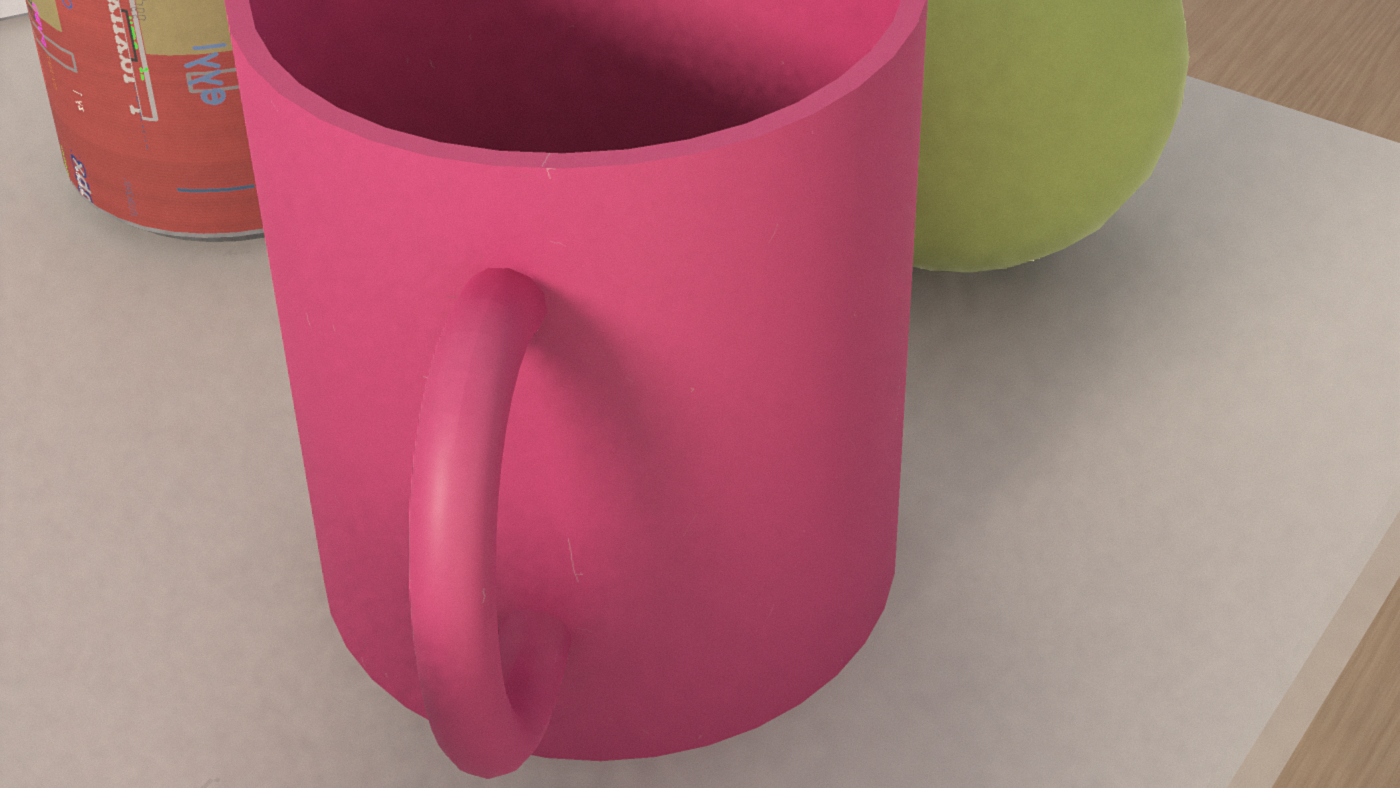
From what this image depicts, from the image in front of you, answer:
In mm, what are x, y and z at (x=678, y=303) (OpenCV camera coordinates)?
(-3, -11, 277)

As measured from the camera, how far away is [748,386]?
29.0 cm

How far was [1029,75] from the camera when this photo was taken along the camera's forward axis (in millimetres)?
366

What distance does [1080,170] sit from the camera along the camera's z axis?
37.7 centimetres

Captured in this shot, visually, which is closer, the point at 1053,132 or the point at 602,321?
the point at 602,321

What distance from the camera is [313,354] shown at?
303mm

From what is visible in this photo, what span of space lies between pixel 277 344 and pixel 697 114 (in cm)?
9.2

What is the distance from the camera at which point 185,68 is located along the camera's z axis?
39.4cm

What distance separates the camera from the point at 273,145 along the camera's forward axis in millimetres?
284

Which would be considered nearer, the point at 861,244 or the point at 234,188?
the point at 861,244

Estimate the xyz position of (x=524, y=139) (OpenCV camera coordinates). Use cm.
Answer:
(-2.7, -4.0, 36.1)

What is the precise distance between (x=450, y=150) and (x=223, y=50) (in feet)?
0.47

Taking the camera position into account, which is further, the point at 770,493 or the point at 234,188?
the point at 234,188

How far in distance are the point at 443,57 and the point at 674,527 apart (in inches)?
3.48

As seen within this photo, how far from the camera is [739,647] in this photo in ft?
1.05

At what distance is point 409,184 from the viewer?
0.880ft

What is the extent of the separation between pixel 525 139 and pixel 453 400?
113 millimetres
